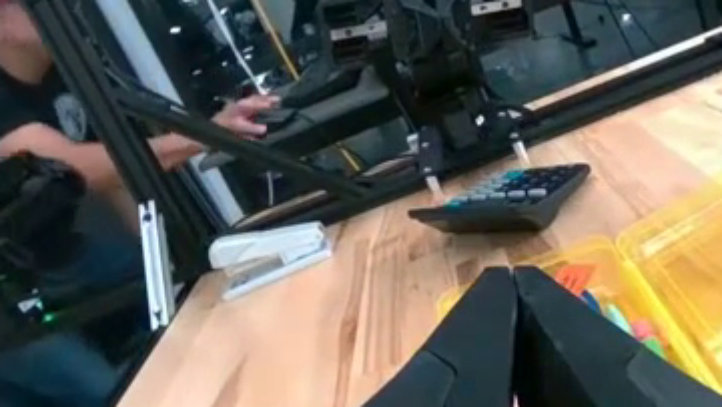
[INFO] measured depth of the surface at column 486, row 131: 72.7 centimetres
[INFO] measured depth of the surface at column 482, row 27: 59.0 centimetres
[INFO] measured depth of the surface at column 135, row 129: 75.0 centimetres
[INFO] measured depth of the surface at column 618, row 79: 75.4 centimetres
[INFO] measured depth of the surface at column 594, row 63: 330.6 centimetres
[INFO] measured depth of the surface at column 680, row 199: 46.1 centimetres
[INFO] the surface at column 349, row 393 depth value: 44.5 centimetres
